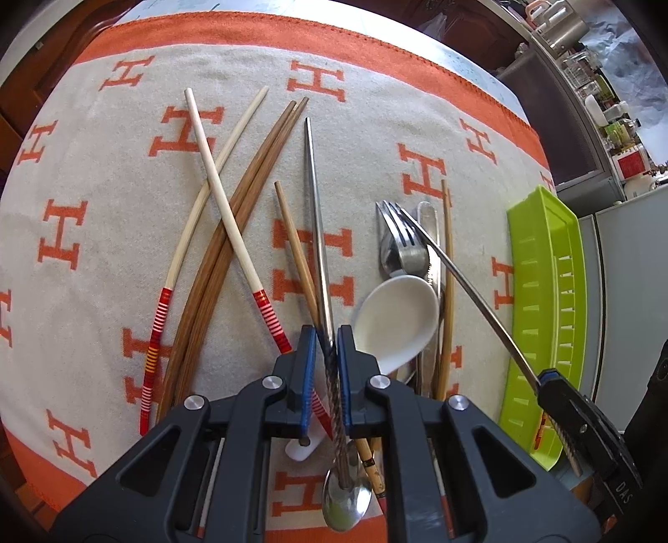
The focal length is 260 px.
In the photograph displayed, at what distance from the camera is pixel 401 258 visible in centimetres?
14.1

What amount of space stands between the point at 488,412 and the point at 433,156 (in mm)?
224

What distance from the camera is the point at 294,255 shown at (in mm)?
136

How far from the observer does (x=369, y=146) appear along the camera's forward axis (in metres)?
0.168

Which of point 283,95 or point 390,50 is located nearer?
point 283,95

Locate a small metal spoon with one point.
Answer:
[347,501]

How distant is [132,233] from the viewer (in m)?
0.115

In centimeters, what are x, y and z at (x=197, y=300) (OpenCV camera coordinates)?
(-6.6, 2.0, 11.9)

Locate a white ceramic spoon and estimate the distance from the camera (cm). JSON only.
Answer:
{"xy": [401, 309], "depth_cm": 13.3}

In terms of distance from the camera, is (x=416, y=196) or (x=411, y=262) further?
(x=416, y=196)

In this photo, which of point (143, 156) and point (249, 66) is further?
point (249, 66)

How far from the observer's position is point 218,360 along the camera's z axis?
0.119 meters

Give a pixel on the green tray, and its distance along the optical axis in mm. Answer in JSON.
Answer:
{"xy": [543, 196], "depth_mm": 161}

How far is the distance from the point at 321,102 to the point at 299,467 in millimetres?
247

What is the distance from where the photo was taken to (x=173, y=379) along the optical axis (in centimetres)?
10.8

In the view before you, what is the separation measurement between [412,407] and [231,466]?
52 mm

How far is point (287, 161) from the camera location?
14.9cm

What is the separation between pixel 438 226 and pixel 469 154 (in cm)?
10.5

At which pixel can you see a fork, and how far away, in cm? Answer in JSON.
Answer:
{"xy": [401, 234], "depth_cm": 14.8}

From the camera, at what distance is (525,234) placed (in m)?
0.182

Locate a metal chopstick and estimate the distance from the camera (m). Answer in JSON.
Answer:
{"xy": [312, 188], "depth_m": 0.147}

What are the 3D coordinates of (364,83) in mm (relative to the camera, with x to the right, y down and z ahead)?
(32, -154, 181)
